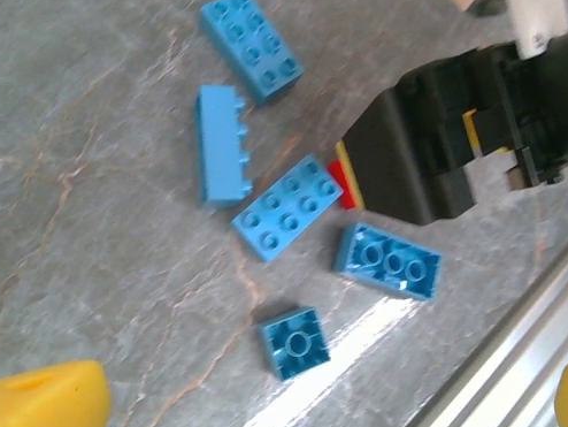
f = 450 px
the small light blue lego located at (235, 24) camera distance: 0.266 meters
grip width for the long light blue lego located at (299, 197): 0.031 meters
line length the small light blue lego located at (235, 24) to the long light blue lego located at (299, 197): 0.109 meters
